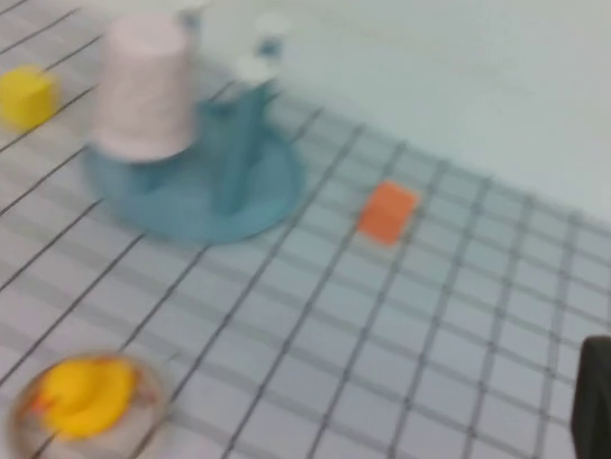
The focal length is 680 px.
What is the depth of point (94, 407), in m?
0.396
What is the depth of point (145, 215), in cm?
54.4
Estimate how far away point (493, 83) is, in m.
0.649
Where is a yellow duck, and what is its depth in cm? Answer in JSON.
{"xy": [85, 394], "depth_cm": 39.1}
